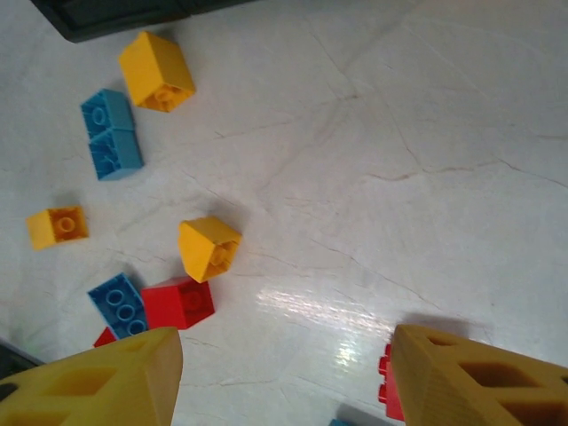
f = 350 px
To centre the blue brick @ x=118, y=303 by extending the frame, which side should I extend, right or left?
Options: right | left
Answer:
left
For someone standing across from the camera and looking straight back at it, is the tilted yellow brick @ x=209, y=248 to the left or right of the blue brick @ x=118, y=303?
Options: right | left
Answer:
left
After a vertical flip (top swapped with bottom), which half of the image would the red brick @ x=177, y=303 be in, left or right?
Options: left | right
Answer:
left
